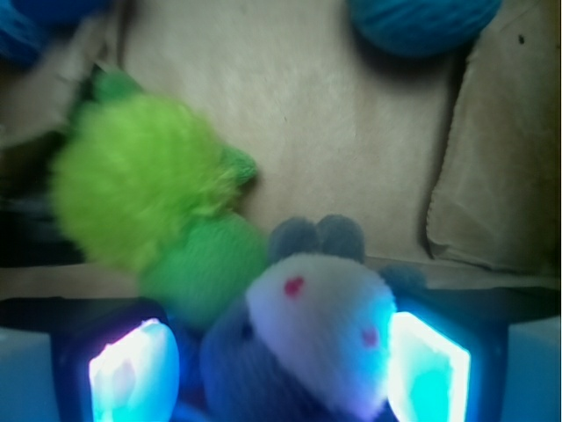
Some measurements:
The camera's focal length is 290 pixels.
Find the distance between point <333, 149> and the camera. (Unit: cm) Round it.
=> 9 cm
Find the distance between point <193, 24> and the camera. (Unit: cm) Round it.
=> 9 cm
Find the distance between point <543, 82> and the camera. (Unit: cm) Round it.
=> 9 cm
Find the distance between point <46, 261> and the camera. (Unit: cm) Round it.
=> 9 cm
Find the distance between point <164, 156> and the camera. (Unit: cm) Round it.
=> 7 cm
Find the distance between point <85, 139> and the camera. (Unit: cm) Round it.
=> 7 cm
